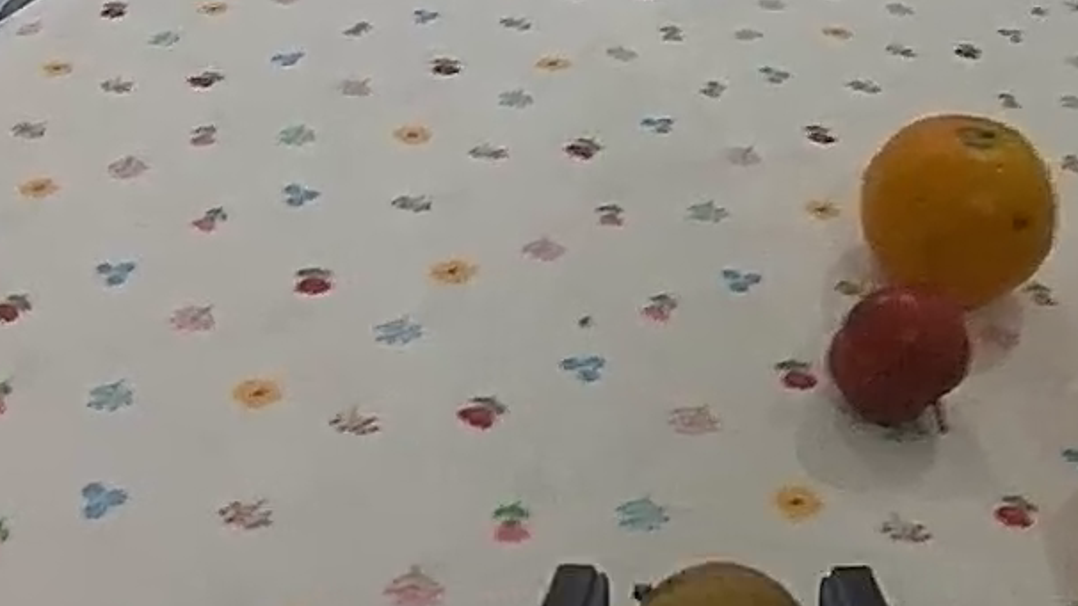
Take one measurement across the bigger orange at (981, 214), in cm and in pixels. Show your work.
True size: about 3.8 cm
Edge pixels: (864, 173), (1052, 239)
Size in pixels = sqrt((1052 - 864)^2 + (239 - 173)^2) = 199 px
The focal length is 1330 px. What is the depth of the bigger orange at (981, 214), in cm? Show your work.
Distance = focal length * true size / size in pixels = 1330 * 3.8 / 199 = 25.4 cm
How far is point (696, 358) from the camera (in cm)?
23.5
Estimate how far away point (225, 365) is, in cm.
21.3
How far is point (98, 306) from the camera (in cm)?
21.9
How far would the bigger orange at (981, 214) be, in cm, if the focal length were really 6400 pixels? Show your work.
Distance = focal length * true size / size in pixels = 6400 * 3.8 / 199 = 122.2 cm
